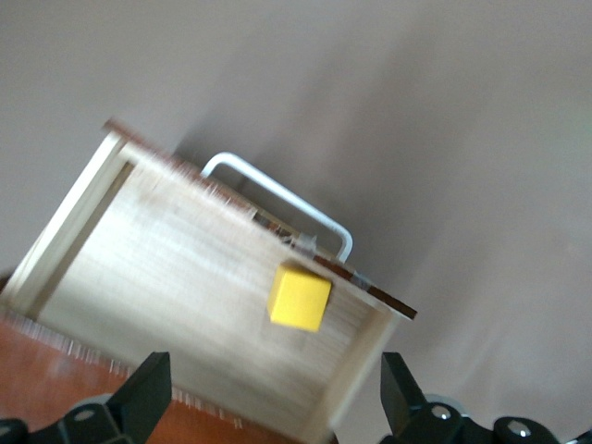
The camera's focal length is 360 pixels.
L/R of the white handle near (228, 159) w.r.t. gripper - Left.
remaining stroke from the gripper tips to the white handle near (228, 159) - 8.4 inches.
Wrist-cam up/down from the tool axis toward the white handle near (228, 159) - Up.
